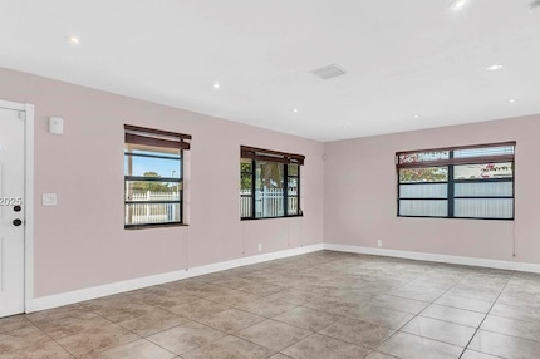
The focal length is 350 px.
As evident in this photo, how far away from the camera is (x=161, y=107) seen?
498cm

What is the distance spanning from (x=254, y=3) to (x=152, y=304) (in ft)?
10.6

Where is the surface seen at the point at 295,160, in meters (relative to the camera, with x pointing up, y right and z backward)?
(0.39, 0.54, -7.45)

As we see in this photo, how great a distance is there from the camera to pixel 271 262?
20.9 feet

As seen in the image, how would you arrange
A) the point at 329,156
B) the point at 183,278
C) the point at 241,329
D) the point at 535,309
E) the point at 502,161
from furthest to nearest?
the point at 329,156 → the point at 502,161 → the point at 183,278 → the point at 535,309 → the point at 241,329

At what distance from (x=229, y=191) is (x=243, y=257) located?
1224 millimetres

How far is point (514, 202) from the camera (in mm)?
5901

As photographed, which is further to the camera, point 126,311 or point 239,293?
point 239,293

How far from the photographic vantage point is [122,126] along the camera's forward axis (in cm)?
451

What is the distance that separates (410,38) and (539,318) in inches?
122

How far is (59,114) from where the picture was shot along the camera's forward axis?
3951 millimetres

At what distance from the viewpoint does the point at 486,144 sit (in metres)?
6.18

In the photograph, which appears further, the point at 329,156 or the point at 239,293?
the point at 329,156

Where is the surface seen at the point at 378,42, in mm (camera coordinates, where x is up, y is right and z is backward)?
(1185, 941, -3137)

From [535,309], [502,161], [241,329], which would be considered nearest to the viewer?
[241,329]

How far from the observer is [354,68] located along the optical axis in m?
3.74

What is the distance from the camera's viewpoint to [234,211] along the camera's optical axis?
19.6 feet

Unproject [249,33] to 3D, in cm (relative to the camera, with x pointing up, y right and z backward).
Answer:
(120, -18, -296)

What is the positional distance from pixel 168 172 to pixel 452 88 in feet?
13.0

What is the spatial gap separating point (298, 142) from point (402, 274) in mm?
3445

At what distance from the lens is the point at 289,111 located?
5490 millimetres

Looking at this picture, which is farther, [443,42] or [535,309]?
[535,309]

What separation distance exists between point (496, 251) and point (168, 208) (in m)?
5.54
